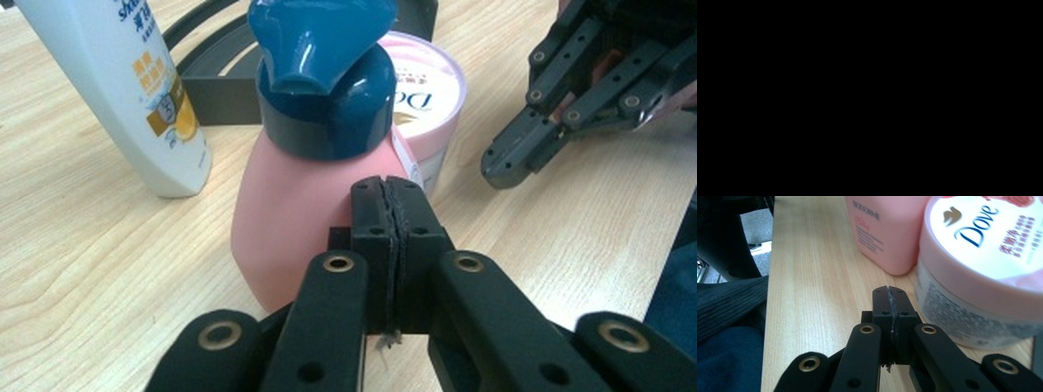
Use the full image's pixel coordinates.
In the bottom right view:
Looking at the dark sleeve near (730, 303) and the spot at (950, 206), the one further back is the dark sleeve near (730, 303).
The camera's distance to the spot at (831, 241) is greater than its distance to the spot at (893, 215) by 9.1 cm.
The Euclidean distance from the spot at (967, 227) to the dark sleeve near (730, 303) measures 21.0 cm.
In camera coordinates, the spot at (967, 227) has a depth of 9.2 cm.
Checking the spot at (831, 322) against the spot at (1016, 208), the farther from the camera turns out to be the spot at (831, 322).
